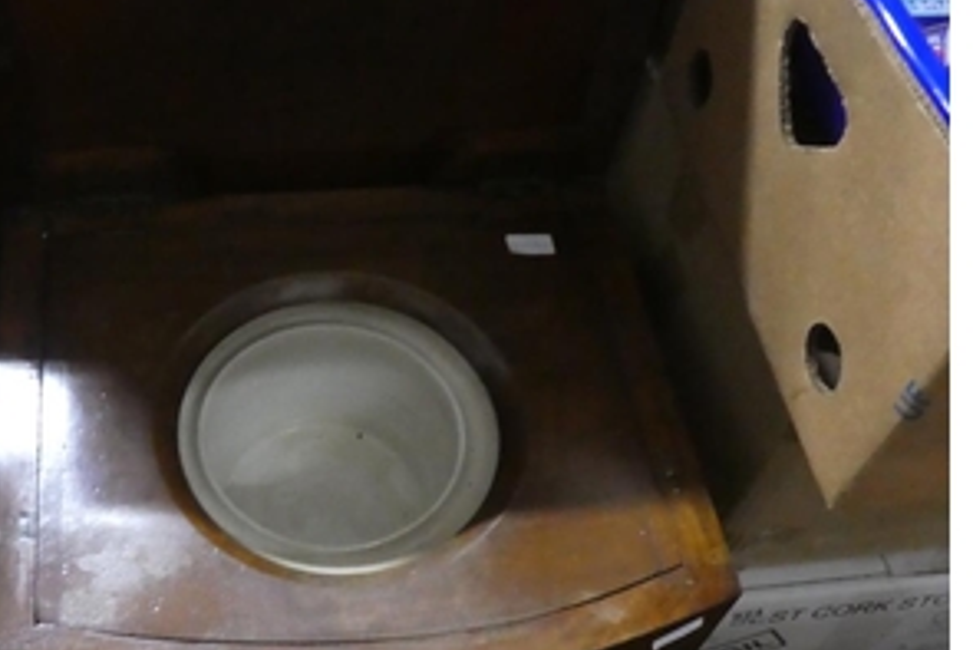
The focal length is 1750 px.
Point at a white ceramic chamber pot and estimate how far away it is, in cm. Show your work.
Pixel: (338, 437)
Opposite edges: (179, 423), (496, 450)
Apparent size = √((496 - 179)² + (450 - 423)²) = 318 px
Physical size ≈ 20.8 cm
Depth = focal length · physical size / apparent size = 1750 · 20.8 / 318 = 114.5 cm
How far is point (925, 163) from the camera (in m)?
0.837
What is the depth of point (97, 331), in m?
1.068
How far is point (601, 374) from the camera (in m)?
1.079
